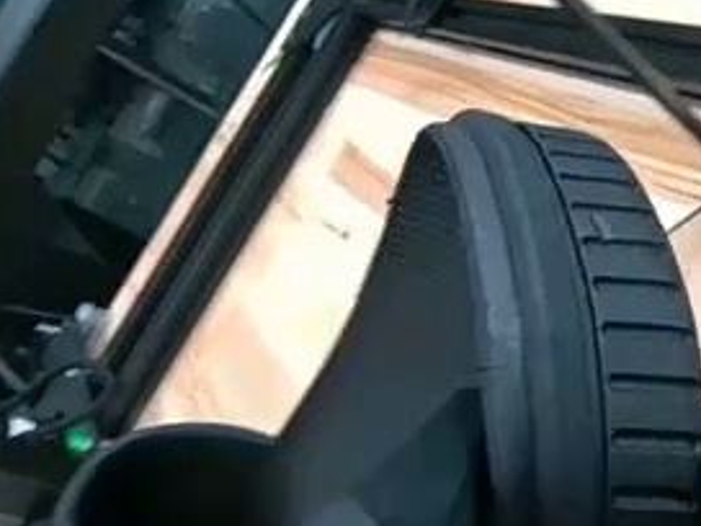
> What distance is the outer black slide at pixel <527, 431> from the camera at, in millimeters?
Looks like 83 millimeters.
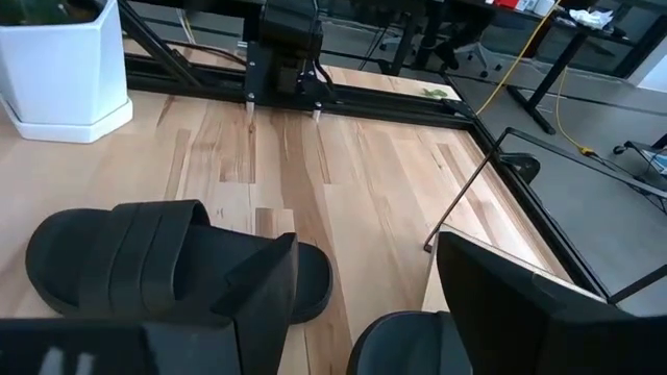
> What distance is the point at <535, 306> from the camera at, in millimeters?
Looks like 61 millimeters.
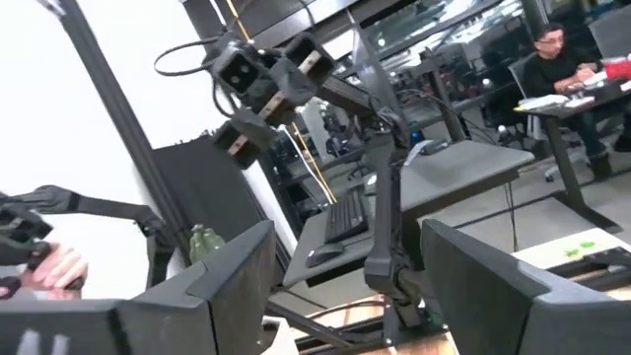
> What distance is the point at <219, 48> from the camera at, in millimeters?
Looks like 419 millimeters.
